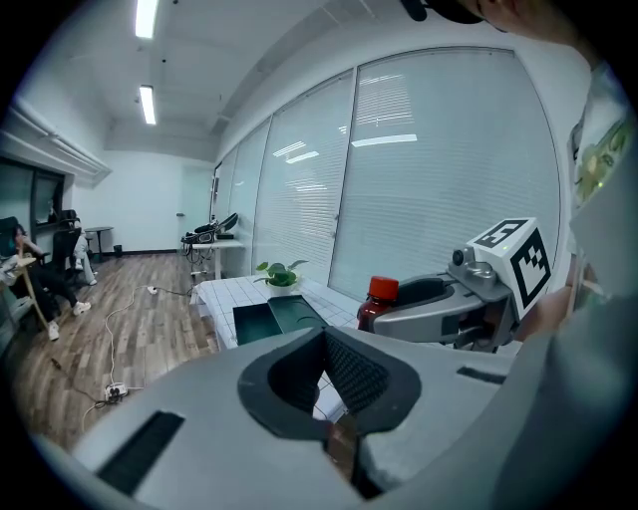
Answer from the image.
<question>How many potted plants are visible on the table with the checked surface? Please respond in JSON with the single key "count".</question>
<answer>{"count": 1}</answer>
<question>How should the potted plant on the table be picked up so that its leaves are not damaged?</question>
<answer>Grip the pot, not the leaves.</answer>
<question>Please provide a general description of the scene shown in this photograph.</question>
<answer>The photograph shows a bright indoor room with a wood-look floor, white walls and large glass panels with blinds, viewed through a wide-angle lens above a gripper. A table with a white checked covering holds several items, and a second gripper bearing a cube with black-and-white markers is visible on the right. People are seated on the left side of the room, and cables run along the floor.</answer>
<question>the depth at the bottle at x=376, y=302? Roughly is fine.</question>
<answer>~148 millimeters.</answer>
